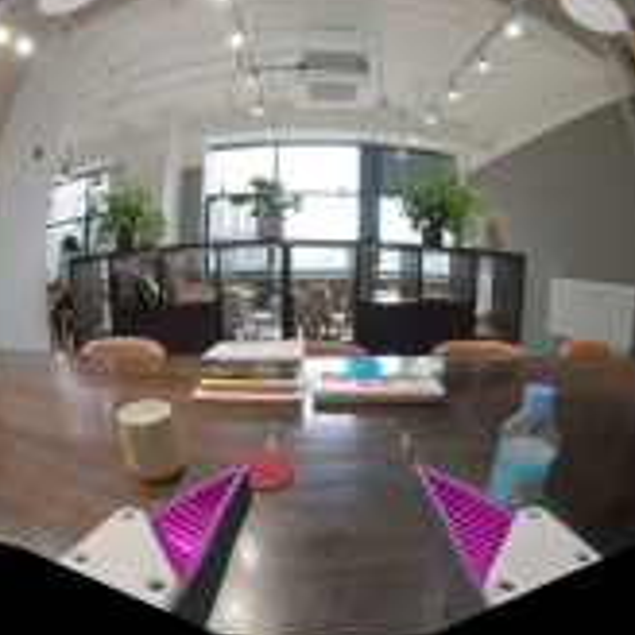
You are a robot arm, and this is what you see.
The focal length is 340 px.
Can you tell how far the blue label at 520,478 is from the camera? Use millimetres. 254 mm, roughly.
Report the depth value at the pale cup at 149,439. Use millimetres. I'd estimate 380 mm.
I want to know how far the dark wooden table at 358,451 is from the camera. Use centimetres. The camera is 49.1 cm from the dark wooden table at 358,451.
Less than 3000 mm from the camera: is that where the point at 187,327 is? yes
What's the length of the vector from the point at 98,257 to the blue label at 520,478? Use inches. Somewhere around 92.1 in.
